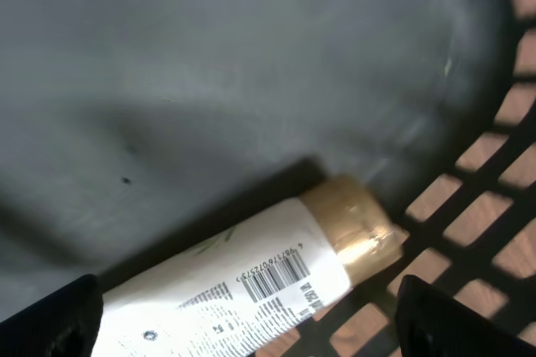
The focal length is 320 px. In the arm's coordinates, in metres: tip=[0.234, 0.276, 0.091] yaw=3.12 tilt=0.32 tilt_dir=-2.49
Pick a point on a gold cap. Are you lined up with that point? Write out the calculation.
Gold cap: pixel (348, 214)
Spot straight below the gripper: (205, 210)
Error right in the picture ≈ 0.051 m
Error up in the picture ≈ 0.010 m
Picture right, in the arm's axes = (cos(yaw), sin(yaw)) = (cos(3.12), sin(3.12)) = (-1.000, 0.022)
Picture up, in the arm's axes = (-sin(yaw), cos(yaw)) = (-0.022, -1.000)
Move = error right · picture right + error up · picture up = 0.051 · (-1.000, 0.022) + 0.010 · (-0.022, -1.000) = (-0.051, -0.009) m
Goal = tip + move = (0.234, 0.276) + (-0.051, -0.009) = (0.183, 0.267) m
Length of the move = √((-0.051)² + (-0.009)²) = 0.052 m
Lined up (within 0.02 m)? 0.052 ≥ 0.02, so no
